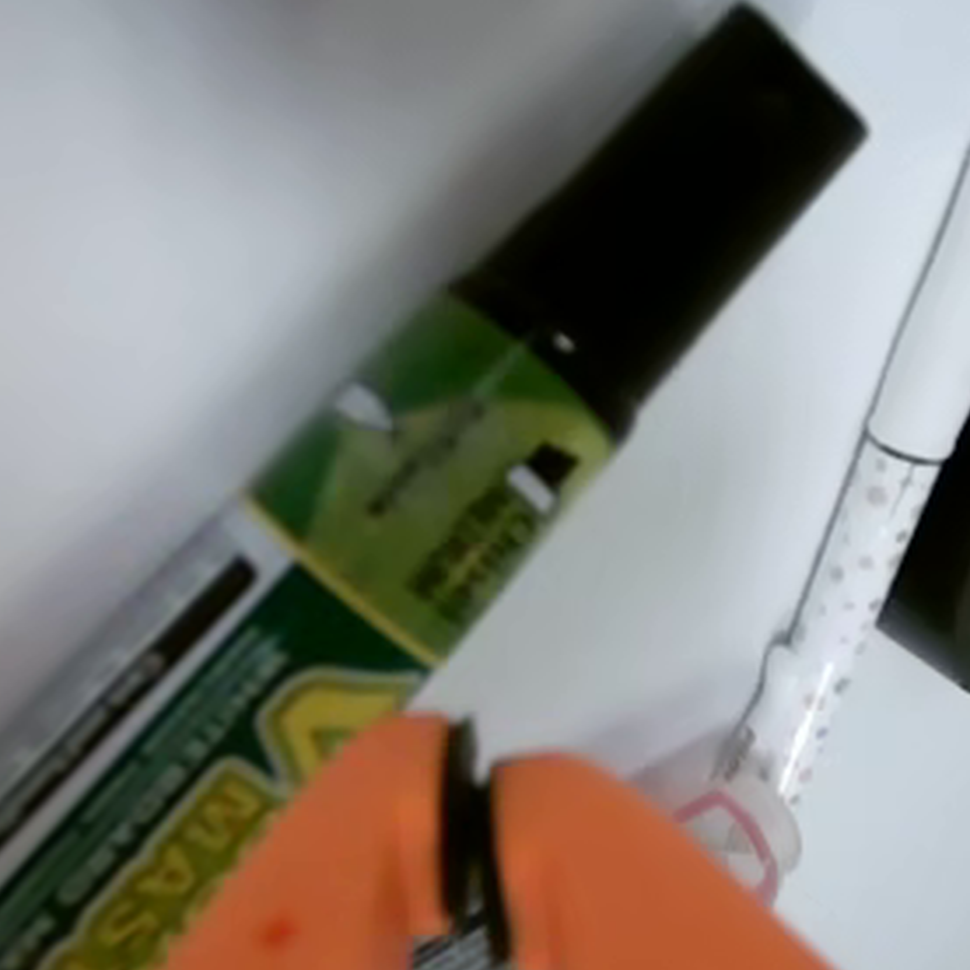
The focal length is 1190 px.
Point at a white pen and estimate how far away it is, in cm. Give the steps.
Position in the image: (961, 306)
Edge pixels: (881, 389), (962, 422)
Span in the image = sqrt((962 - 881)^2 + (422 - 389)^2) = 87 px
Actual span ≈ 1.1 cm
Depth = focal length * actual span / span in the image = 1190 * 1.1 / 87 = 15.0 cm
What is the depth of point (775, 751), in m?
0.169
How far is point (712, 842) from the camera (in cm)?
15.2
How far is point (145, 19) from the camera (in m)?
0.074
